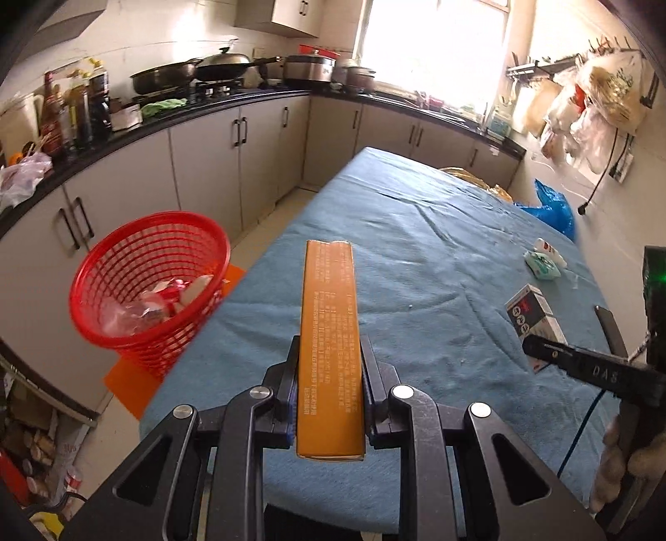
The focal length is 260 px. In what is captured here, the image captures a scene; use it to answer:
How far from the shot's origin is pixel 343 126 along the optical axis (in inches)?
58.08

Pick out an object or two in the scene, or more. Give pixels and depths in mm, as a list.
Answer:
- orange box (328, 345): 96 mm
- red basket (145, 282): 309 mm
- long table (416, 258): 301 mm

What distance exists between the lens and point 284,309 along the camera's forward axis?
0.217 metres

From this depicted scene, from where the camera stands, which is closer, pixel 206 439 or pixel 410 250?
pixel 206 439

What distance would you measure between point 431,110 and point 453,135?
0.456 metres

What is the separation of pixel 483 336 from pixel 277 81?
6.065ft

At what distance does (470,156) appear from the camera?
4.295ft

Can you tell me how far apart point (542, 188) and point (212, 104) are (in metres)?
1.394

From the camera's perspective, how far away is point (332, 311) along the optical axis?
0.345ft

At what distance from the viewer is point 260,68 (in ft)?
4.115

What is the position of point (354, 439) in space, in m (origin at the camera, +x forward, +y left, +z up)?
(0.074, -0.008, -0.055)

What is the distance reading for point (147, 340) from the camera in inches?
6.52

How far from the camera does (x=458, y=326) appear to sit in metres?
0.234

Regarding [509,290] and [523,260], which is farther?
[523,260]

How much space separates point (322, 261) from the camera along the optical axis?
121 mm

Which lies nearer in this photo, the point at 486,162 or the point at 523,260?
the point at 523,260

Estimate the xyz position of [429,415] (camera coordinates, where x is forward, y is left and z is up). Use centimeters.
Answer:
(6.4, -2.9, -4.1)

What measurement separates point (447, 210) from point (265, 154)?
3.664ft
